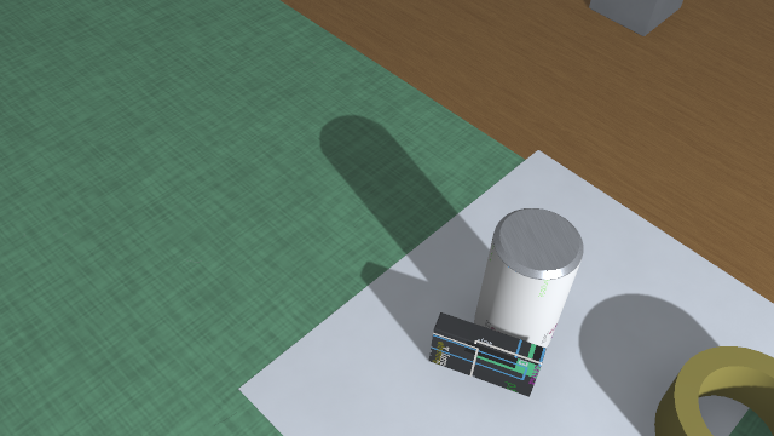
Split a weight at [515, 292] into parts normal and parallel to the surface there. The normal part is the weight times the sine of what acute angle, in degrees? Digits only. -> 0
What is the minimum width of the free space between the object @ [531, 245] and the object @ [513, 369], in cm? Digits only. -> 0.7
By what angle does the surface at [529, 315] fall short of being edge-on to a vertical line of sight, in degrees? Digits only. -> 0
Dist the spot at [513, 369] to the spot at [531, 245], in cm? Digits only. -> 10.4
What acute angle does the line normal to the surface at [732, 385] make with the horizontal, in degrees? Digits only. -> 0
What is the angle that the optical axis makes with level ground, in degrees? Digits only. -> 50
